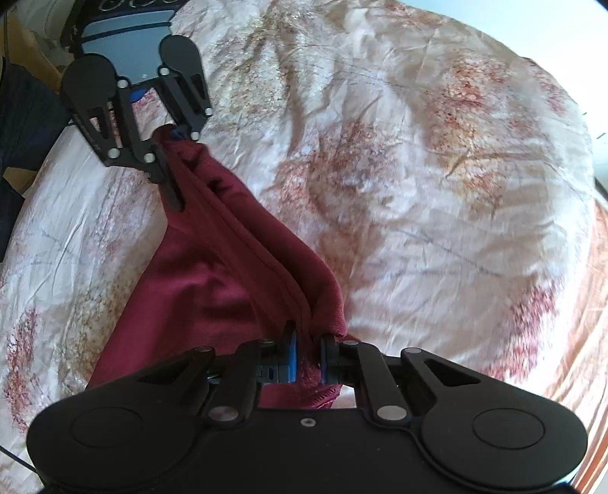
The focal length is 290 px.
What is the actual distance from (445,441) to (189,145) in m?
0.222

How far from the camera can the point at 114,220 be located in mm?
330

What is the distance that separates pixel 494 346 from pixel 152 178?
0.368m

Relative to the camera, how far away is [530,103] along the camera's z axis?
0.304 metres

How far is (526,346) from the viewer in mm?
252

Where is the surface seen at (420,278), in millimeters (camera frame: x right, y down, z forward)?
(126, 33, 294)

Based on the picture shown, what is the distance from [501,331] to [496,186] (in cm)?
18.2

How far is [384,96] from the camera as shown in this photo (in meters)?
0.346

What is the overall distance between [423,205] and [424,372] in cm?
28.1

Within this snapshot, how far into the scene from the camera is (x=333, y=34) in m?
0.378

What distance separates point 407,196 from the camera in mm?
319

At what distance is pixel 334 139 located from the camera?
0.346 meters

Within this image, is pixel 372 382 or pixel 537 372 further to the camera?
pixel 537 372

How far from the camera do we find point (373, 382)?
67 mm

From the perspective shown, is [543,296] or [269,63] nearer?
[543,296]

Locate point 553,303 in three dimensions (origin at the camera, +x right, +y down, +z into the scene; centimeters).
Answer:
(32.4, 6.7, 26.2)

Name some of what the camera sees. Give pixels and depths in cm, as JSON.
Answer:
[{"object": "maroon garment", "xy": [212, 281], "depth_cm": 30.3}, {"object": "rumpled floral bedspread", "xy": [438, 181], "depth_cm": 31.9}]
